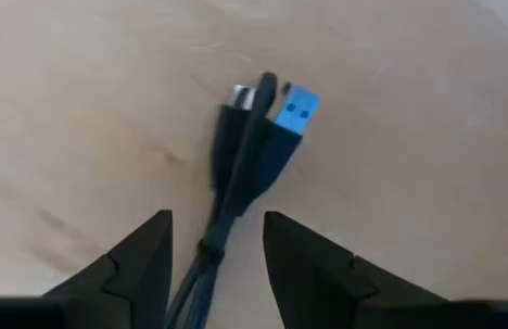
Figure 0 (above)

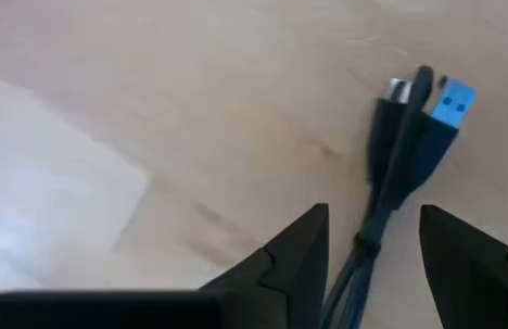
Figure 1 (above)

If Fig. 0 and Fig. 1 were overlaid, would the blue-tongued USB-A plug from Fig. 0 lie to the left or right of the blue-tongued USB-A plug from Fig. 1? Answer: left
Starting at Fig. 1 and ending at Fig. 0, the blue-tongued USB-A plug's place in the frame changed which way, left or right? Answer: left
